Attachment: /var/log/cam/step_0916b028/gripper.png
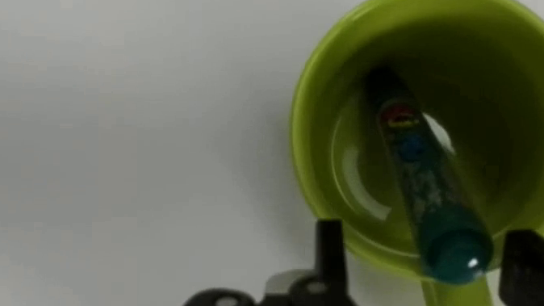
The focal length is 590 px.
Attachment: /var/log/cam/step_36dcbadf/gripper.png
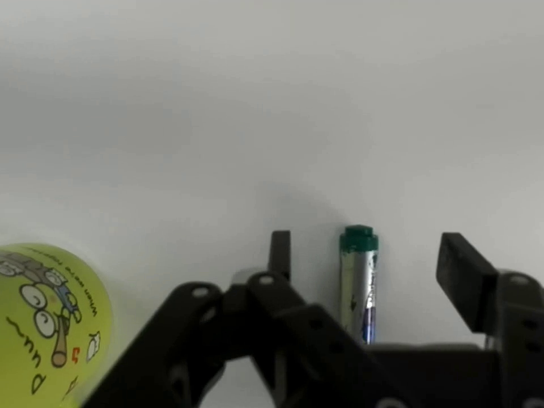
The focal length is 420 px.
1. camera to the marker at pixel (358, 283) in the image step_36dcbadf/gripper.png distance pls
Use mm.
207 millimeters
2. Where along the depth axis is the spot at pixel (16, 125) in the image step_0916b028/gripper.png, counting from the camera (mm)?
292 millimeters
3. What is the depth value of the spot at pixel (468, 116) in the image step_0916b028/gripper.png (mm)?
227 millimeters
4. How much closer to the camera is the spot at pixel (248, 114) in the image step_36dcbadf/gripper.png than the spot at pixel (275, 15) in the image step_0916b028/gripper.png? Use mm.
58 millimeters
